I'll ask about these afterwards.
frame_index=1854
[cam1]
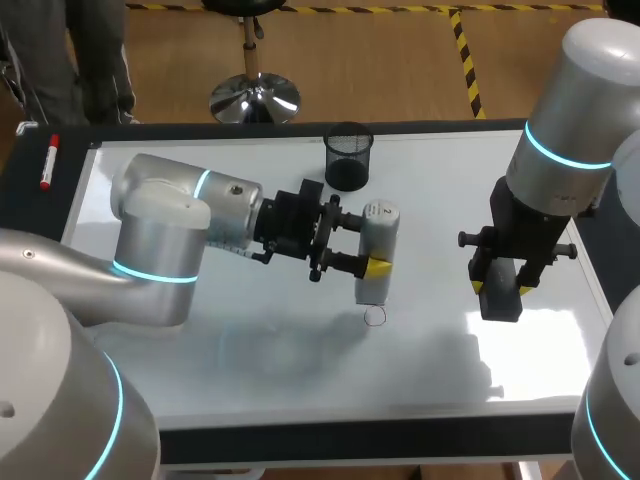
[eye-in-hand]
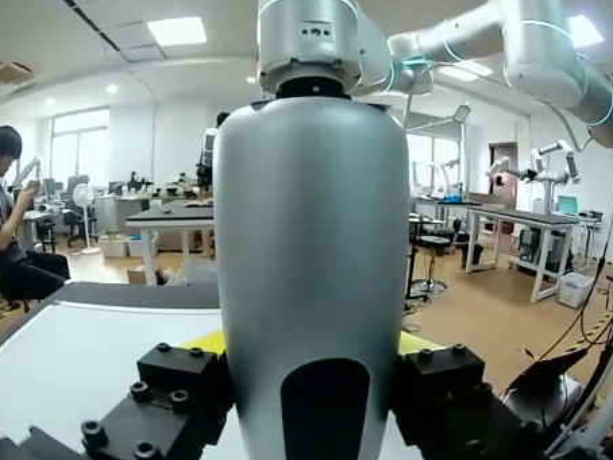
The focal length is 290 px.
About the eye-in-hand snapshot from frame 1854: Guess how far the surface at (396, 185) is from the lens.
Close to 7.2 cm.
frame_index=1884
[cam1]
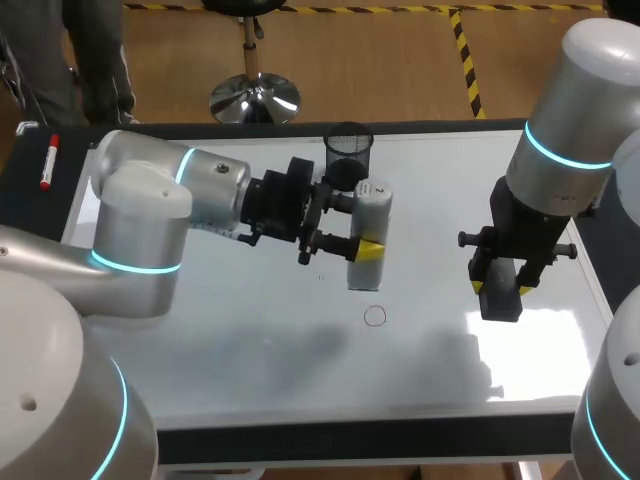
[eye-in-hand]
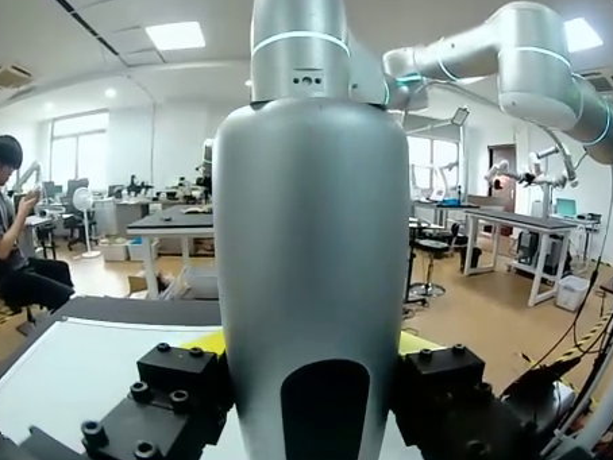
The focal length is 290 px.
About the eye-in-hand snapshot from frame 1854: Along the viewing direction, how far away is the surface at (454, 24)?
Around 37.6 cm.
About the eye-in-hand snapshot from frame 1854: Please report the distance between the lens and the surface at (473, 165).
About 496.2 cm.
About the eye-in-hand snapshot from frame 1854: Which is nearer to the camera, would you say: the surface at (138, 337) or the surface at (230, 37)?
Going with the surface at (138, 337).
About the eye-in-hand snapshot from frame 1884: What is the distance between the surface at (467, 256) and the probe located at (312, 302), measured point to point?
Close to 342.4 cm.
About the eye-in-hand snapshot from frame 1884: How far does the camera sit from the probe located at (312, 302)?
It's about 6.7 cm away.
